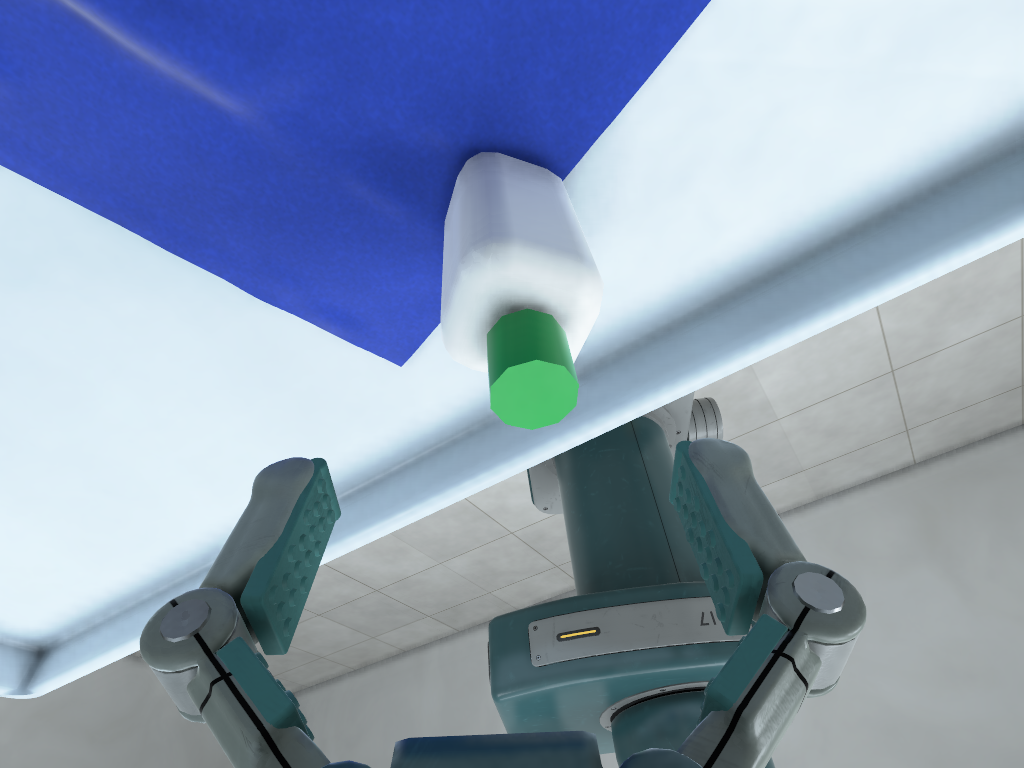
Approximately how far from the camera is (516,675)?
52.4cm

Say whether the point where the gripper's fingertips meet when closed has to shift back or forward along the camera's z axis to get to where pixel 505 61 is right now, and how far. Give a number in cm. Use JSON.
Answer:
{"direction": "forward", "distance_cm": 12.7}

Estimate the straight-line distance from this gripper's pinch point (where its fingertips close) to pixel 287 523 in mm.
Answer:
43

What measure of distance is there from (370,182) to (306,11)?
0.237 feet

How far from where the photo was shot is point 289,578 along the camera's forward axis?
94 millimetres

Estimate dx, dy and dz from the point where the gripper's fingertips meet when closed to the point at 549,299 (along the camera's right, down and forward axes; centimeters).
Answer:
(1.5, -4.7, 7.2)

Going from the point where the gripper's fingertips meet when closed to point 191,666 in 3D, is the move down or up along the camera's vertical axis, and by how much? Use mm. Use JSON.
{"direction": "down", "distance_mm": 20}

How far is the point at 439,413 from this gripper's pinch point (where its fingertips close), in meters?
0.282

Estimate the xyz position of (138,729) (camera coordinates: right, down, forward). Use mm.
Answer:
(-1461, 1352, 2210)

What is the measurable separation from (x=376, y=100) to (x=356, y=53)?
0.76 inches

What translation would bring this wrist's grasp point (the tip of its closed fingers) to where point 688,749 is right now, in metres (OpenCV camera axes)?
(0.024, 0.026, -0.049)

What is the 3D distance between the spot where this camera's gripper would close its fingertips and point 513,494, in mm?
1645

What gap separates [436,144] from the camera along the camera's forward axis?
0.267 m

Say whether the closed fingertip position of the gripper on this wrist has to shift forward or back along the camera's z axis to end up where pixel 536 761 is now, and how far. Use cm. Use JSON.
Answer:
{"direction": "back", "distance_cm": 6.2}

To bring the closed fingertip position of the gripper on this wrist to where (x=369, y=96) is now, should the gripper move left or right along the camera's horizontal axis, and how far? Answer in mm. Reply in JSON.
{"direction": "left", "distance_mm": 61}

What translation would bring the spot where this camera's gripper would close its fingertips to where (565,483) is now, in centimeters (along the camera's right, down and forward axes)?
(7.6, 11.8, 65.9)

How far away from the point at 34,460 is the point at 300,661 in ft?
8.075

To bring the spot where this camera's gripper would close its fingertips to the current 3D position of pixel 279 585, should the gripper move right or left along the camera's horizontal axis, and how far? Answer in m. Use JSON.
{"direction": "left", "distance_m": 0.036}

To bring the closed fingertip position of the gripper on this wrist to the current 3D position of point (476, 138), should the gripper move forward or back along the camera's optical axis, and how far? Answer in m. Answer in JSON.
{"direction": "forward", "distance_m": 0.148}

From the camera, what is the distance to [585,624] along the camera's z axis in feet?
1.746
